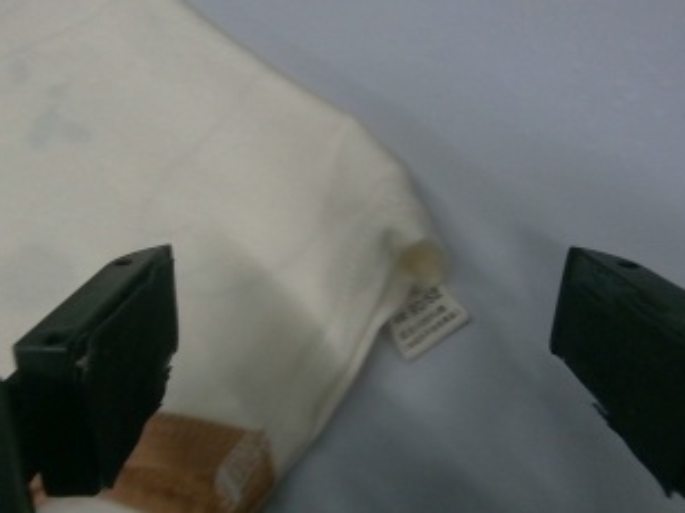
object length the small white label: 2 centimeters
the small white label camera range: 12 centimeters
